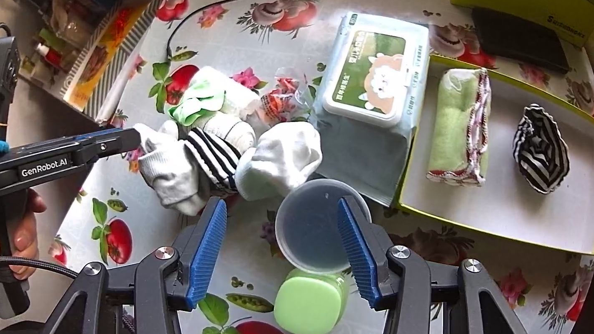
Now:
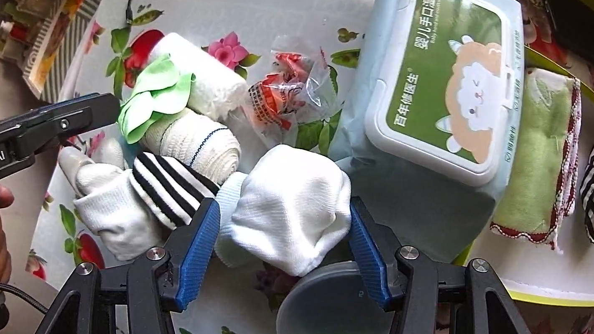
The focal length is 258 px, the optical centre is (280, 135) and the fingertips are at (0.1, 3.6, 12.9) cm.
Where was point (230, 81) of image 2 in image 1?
[249, 96]
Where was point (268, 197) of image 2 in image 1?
[273, 141]
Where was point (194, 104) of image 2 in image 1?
[224, 110]
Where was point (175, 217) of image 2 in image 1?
[213, 168]
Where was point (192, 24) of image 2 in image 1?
[220, 61]
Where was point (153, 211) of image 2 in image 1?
[198, 163]
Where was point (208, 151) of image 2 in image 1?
[235, 132]
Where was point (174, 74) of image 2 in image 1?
[212, 90]
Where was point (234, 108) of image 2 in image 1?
[251, 112]
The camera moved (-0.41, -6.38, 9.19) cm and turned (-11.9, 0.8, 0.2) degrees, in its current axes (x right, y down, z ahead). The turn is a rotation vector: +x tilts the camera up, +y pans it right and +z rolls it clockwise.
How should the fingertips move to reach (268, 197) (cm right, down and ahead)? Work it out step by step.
In image 1: (273, 141)
Lens distortion: small
With the camera's turn undone = (273, 141) rotated by (11.9, -0.8, -0.2) degrees = (269, 87)
Parallax in y = 87 - 197 = -110 px
Pixels from centre = 87 - 135 = -48 px
Depth = (focal length * move down - pixels from centre * move ahead) / parallax = (258 * (-6.38) - (-48) * 9.19) / (-110) = (-1646.04 - (-441.12)) / (-110) = -1204.92 / (-110) = 11.0 cm
Right of the camera = (x - centre x) * depth / focal length = (268 - 280) * 11.0 / 258 = -0.5 cm
Down from the camera = (y - centre y) * depth / focal length = (197 - 135) * 11.0 / 258 = 2.6 cm
From the fingertips = (right, down, depth) - fingertips = (-0.5, 2.6, 11.0) - (0.1, 3.6, 12.9) = (-0.6, -1.0, -1.9) cm
Between the fingers? maybe
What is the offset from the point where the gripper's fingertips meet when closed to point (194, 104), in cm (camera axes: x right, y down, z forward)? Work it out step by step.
In image 1: (224, 110)
Lens distortion: small
With the camera's turn undone = (224, 110) rotated by (11.9, -0.8, -0.2) degrees = (218, 54)
Parallax in y = 54 - 104 = -50 px
Pixels from centre = 54 - 135 = -81 px
Depth = (focal length * move down - pixels from centre * move ahead) / parallax = (258 * (-6.38) - (-81) * 9.19) / (-50) = (-1646.04 - (-744.39)) / (-50) = -901.65 / (-50) = 18.0 cm
Right of the camera ~ -6.3 cm
Down from the camera ~ -2.3 cm
From the fingertips = (right, down, depth) - fingertips = (-6.3, -2.3, 18.0) - (0.1, 3.6, 12.9) = (-6.4, -5.9, 5.1) cm
Between the fingers? no
